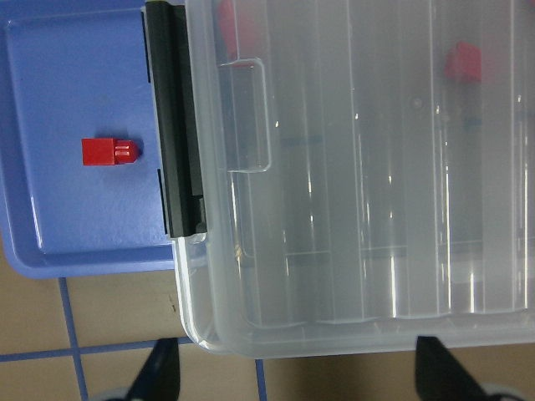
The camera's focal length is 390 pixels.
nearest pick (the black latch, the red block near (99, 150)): the black latch
